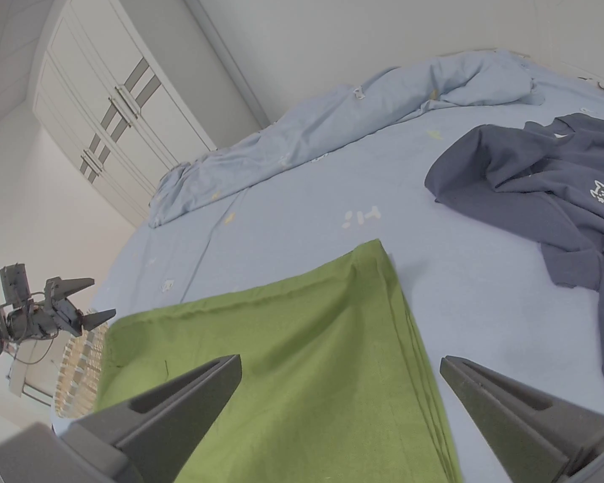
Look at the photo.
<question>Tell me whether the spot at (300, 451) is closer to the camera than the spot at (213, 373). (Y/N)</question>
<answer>N.</answer>
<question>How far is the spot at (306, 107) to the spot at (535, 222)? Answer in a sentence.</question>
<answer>Taking depth into account, the spot at (306, 107) and the spot at (535, 222) are 0.664 m apart.</answer>
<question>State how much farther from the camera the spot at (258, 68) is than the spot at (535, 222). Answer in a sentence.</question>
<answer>The camera's distance to the spot at (258, 68) is greater than its distance to the spot at (535, 222) by 1.062 m.</answer>
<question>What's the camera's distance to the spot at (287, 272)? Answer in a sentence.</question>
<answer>In camera coordinates, the spot at (287, 272) has a depth of 0.271 m.</answer>
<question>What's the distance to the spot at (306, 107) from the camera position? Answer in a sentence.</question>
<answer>The distance from the camera to the spot at (306, 107) is 0.624 m.</answer>
